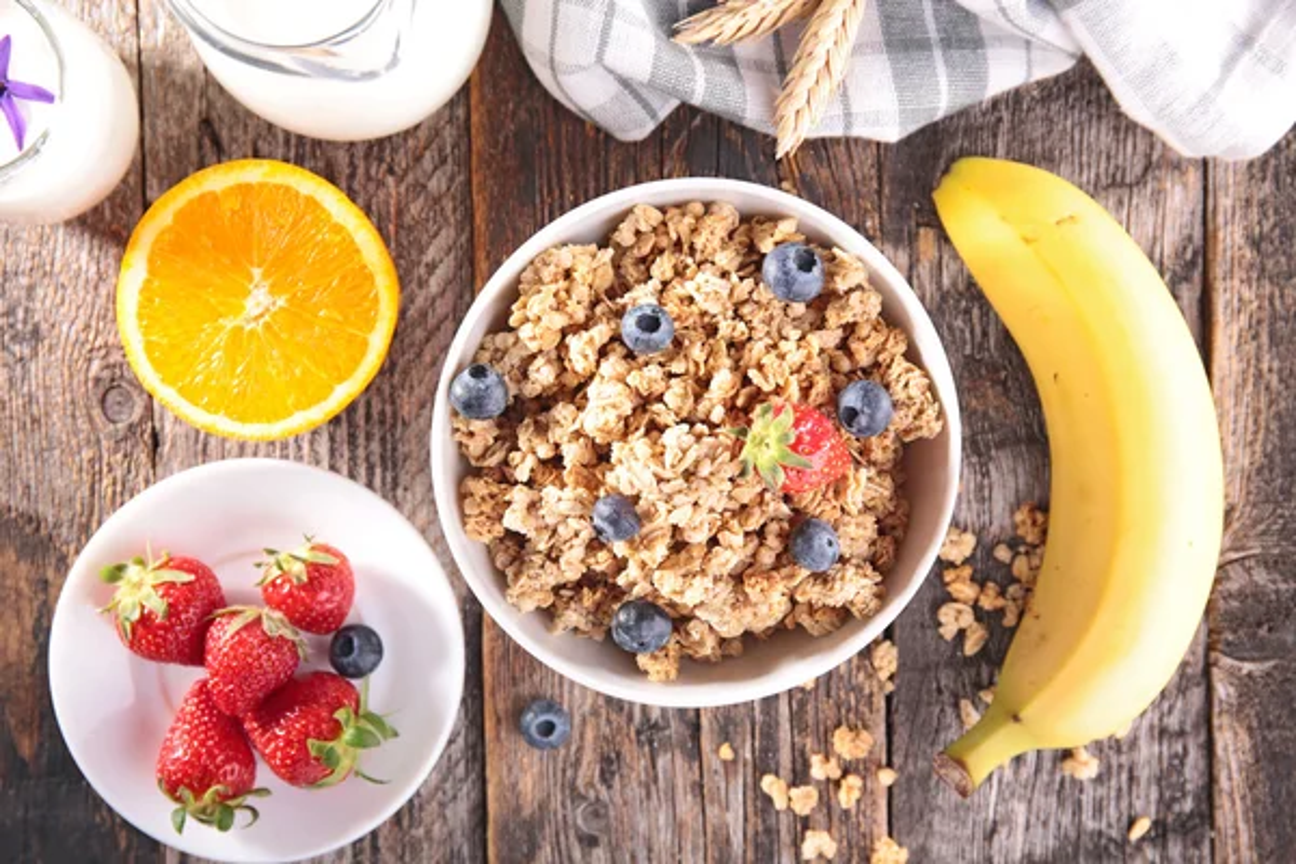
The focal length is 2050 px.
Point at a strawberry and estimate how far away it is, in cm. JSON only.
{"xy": [206, 763], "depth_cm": 57.0}
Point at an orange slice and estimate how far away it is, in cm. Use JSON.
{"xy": [255, 301], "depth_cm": 58.0}
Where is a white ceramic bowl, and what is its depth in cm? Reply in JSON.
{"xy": [778, 649], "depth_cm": 57.4}
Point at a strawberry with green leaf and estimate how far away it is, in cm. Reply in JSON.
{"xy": [316, 731], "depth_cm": 56.3}
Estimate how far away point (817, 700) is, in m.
0.621
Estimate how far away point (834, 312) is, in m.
0.550
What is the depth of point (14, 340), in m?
0.612
